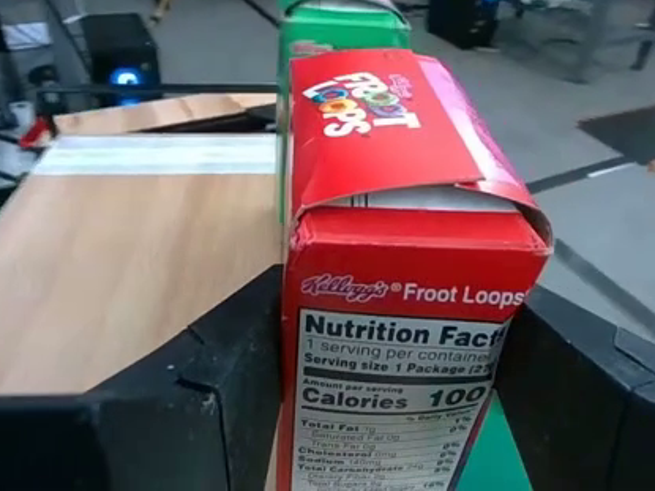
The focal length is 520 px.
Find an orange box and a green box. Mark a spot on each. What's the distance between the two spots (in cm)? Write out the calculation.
Orange box: pixel (420, 232), depth ≈ 7.7 cm
Green box: pixel (340, 14), depth ≈ 15.5 cm
Difference in the image plane ≈ 6.3 cm
Depth difference = 15.5 - 7.7 = 7.8 cm
Total distance = √(difference in the image plane² + depth difference²) = √(6.3² + 7.8²) = 10.0 cm
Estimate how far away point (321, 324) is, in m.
0.084
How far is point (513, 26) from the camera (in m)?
3.671
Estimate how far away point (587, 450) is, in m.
0.067
